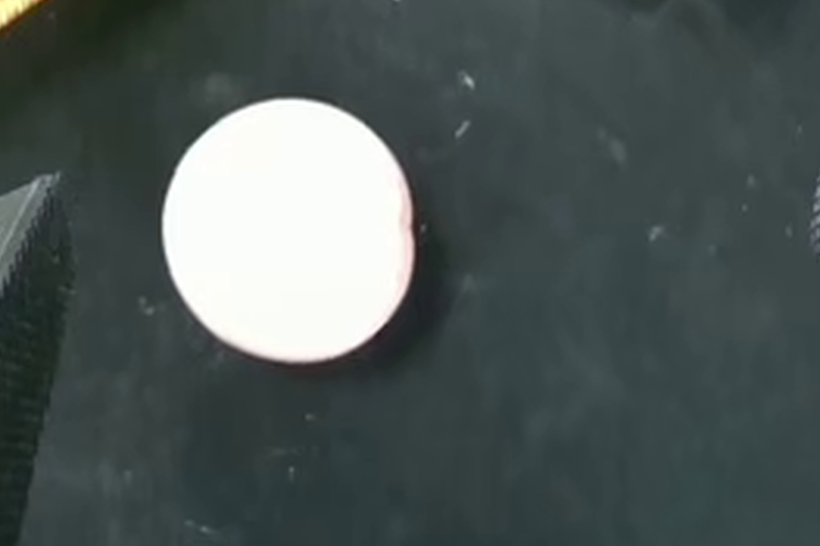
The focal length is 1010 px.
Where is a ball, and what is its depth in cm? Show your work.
Location: (288, 229)
Endpoints: (288, 98), (288, 363)
Span in the image = 363 − 98 = 265 px
Physical span ≈ 6.8 cm
Distance = focal length × physical span / span in the image = 1010 × 6.8 / 265 = 25.9 cm
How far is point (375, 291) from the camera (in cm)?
25.8
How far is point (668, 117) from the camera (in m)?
0.313
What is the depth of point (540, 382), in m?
0.283
